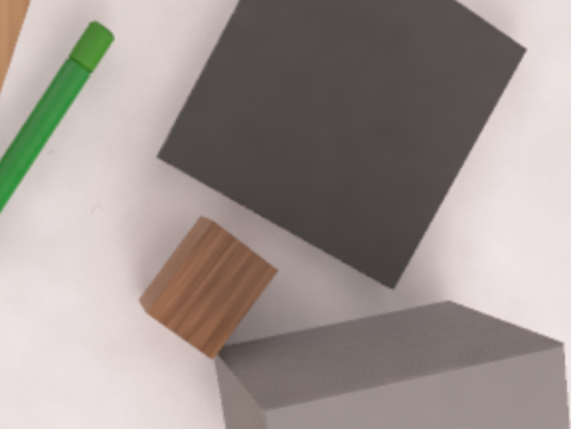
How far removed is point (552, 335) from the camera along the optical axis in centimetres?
32.3

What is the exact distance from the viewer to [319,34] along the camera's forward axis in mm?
285

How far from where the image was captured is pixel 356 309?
0.302 meters

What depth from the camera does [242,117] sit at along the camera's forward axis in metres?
0.280
